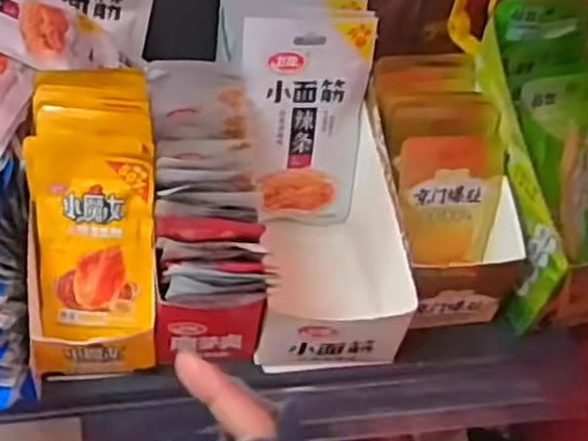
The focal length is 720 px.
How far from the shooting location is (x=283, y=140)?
1.892 feet

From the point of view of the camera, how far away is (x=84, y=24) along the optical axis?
0.576m

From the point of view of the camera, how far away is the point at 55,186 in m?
0.468

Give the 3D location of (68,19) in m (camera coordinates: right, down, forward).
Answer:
(-0.184, -0.164, 0.559)

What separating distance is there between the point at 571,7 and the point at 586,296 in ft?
0.718

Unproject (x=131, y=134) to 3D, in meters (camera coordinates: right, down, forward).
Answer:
(-0.111, -0.058, 0.475)

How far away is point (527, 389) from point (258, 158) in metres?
0.288

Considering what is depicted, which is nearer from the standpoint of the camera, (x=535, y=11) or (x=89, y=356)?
(x=89, y=356)

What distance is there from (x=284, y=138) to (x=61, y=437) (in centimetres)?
28.0

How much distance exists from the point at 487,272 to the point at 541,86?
14.2 cm

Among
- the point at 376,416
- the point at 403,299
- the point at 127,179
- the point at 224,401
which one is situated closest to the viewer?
the point at 224,401

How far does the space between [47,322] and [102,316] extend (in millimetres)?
40

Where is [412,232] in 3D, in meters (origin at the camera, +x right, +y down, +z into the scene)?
(0.086, 0.008, 0.566)

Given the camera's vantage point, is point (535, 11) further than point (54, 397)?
Yes

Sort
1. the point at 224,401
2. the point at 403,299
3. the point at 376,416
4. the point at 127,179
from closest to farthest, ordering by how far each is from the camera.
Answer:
the point at 224,401 → the point at 127,179 → the point at 403,299 → the point at 376,416

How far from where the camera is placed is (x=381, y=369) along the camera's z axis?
56.6 centimetres

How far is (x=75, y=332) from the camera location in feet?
1.649

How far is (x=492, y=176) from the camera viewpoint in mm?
574

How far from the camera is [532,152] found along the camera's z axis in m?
0.566

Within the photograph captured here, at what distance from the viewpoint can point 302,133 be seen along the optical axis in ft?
1.892

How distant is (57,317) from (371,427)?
0.913 feet

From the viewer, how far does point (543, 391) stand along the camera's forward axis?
2.061ft

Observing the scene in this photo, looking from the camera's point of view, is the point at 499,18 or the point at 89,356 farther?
the point at 499,18
